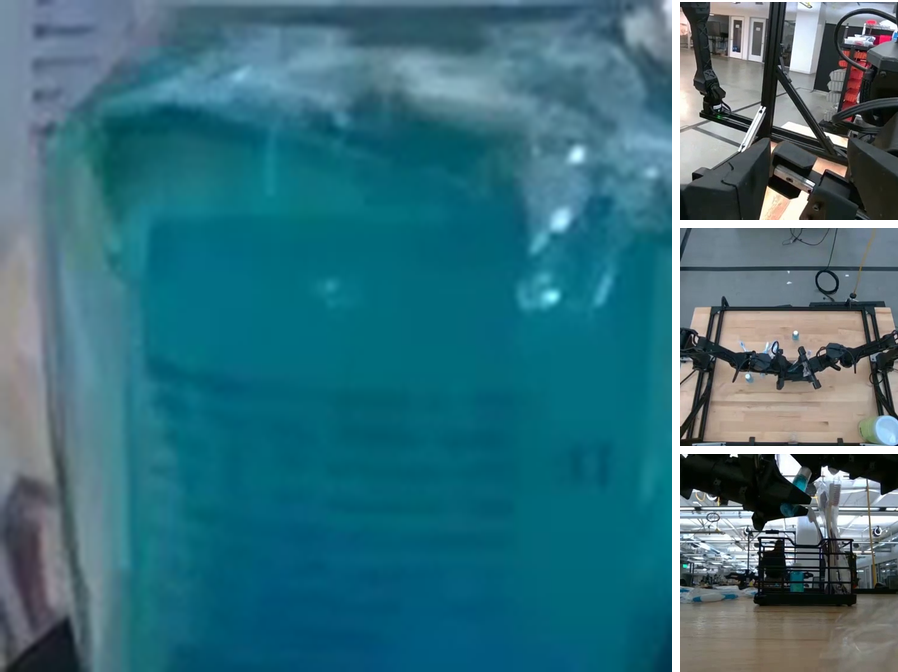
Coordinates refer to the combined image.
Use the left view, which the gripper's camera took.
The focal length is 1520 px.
The blue mouthwash bottle at column 389, row 365 is at a depth of 2.5 inches.
Pixel column 380, row 660 appears at a camera distance of 2.6 inches.
A string stretched from pixel column 365, row 62 to pixel column 193, row 26 would measure 0.4 inches.
From the viewpoint of this photo, pixel column 651, row 193 is 2.6 inches away.
The distance from the camera to pixel column 109, row 664 is 2.9 inches.
The depth of pixel column 575, row 151 is 2.6 inches.
In this image, the depth of pixel column 217, row 408 is roughly 2.6 inches.
